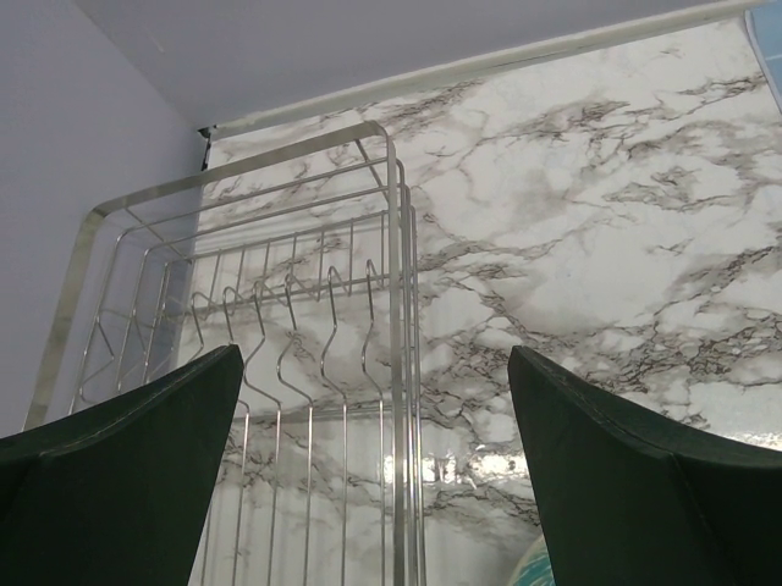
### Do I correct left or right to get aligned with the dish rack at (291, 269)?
left

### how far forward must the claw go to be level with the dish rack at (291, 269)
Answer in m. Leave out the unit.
0.228

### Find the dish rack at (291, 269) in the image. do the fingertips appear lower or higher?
lower

